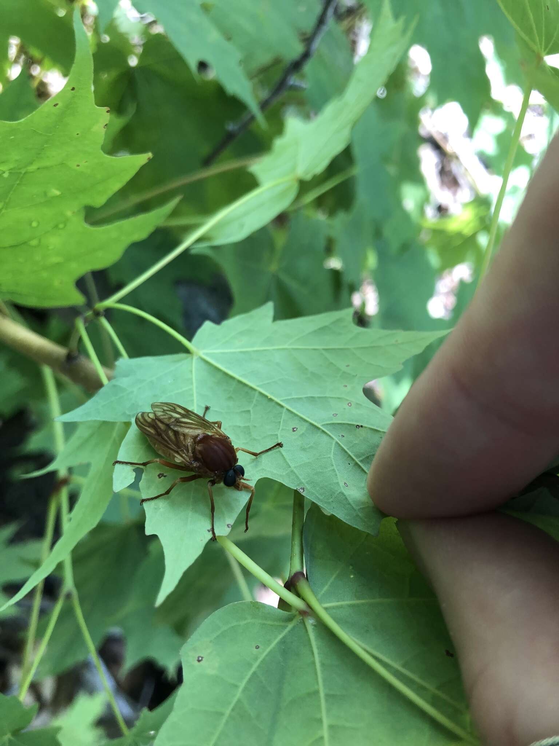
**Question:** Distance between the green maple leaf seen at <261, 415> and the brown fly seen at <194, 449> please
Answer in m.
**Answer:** roughly 0.010 metres

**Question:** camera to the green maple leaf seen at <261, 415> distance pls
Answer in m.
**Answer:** roughly 0.081 metres

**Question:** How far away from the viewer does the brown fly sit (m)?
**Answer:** roughly 0.081 metres

